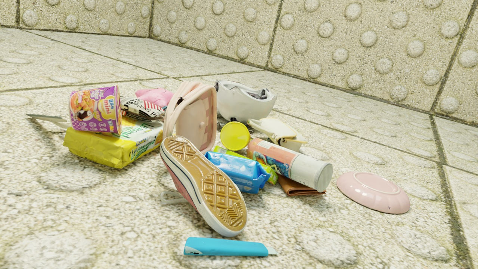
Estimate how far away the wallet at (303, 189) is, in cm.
87.6
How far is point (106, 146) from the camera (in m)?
0.814
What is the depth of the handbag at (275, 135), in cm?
110.8
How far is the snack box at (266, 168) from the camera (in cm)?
85.1
